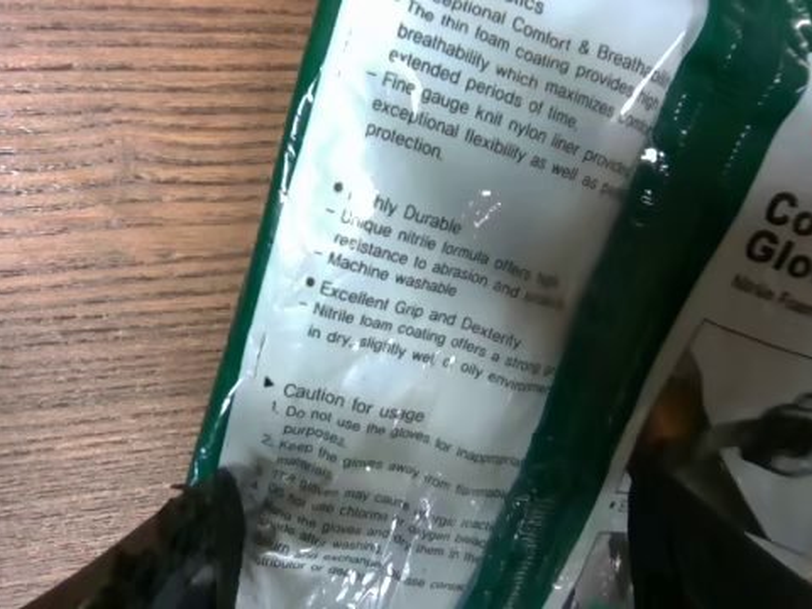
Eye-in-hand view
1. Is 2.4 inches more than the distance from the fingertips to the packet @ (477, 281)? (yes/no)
yes
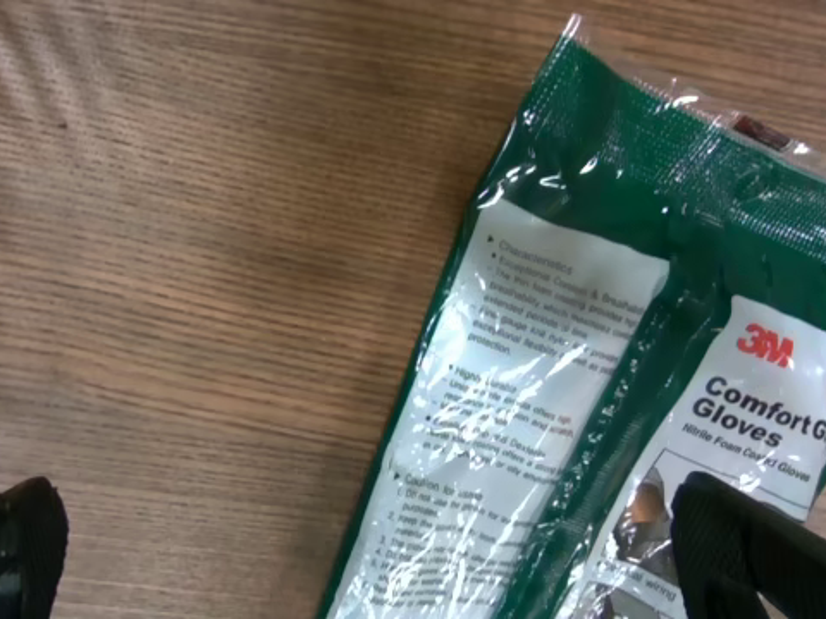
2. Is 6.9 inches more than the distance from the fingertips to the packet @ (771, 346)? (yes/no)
yes
